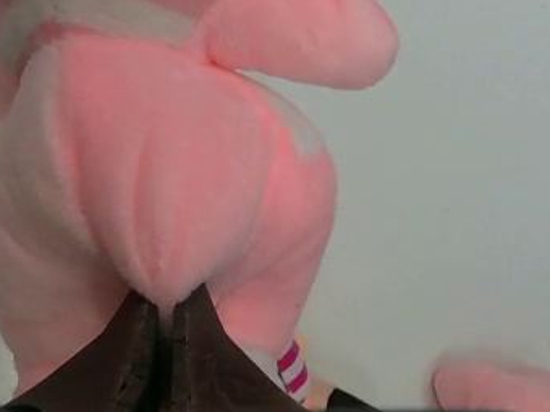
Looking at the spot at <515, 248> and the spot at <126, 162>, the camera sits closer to the spot at <126, 162>.
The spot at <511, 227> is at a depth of 474mm.
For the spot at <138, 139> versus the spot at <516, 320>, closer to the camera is the spot at <138, 139>.
